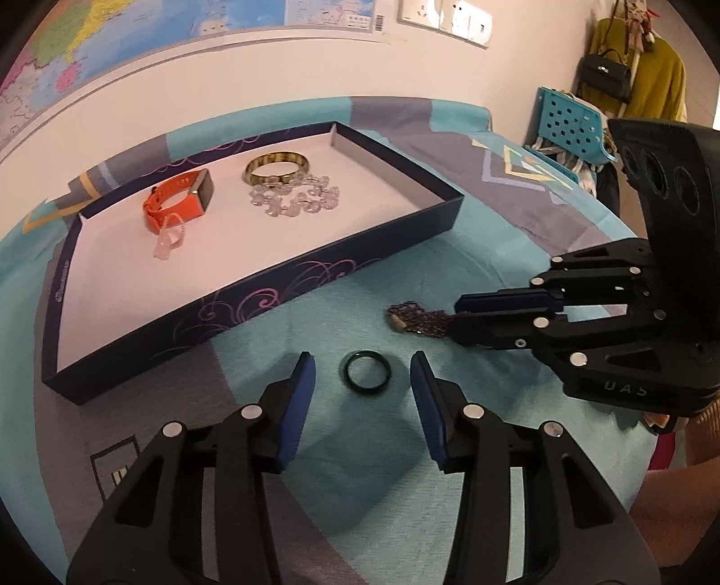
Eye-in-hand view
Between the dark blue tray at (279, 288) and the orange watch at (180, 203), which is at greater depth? The orange watch
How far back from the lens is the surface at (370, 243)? 6.1 in
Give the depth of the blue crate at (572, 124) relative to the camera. 20.4 in
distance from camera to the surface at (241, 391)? 4.5 in
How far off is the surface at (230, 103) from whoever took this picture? 10.0 in
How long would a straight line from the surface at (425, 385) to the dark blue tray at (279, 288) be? 3.3 in
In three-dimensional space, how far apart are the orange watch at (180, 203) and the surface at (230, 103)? 7.4 in
